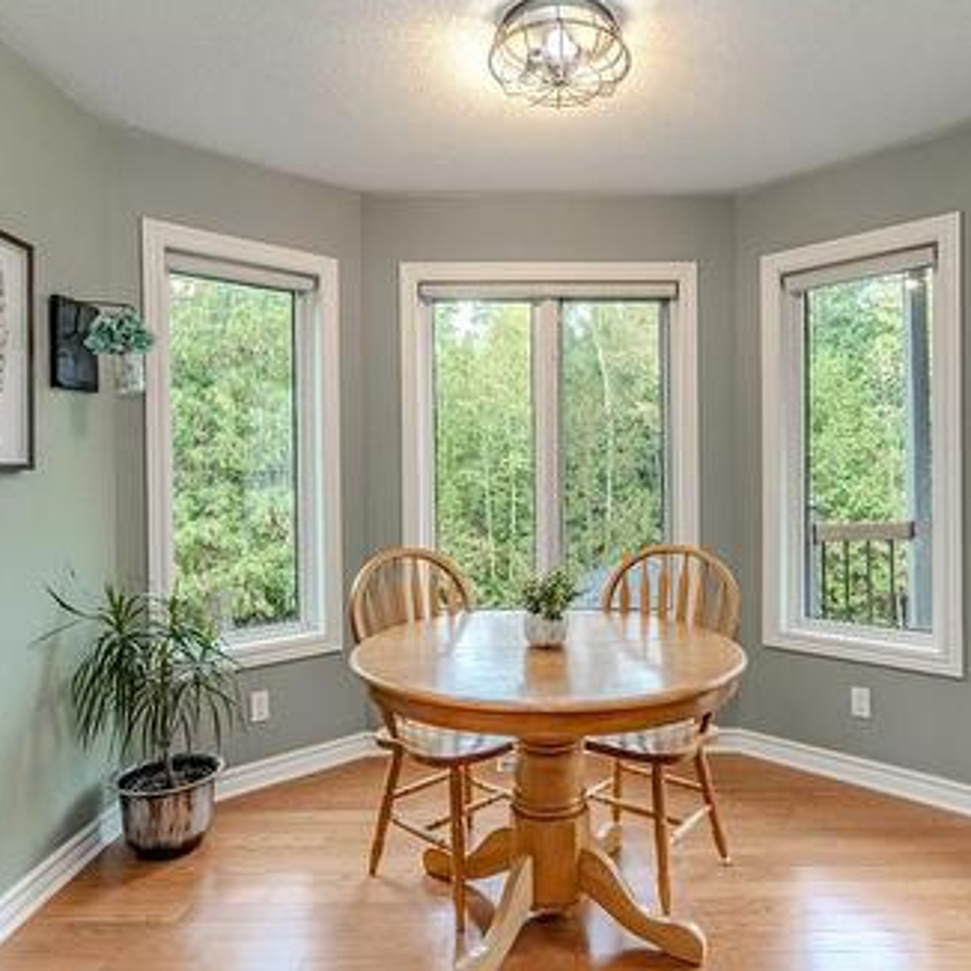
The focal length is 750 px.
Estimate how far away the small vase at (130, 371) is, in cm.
224.4
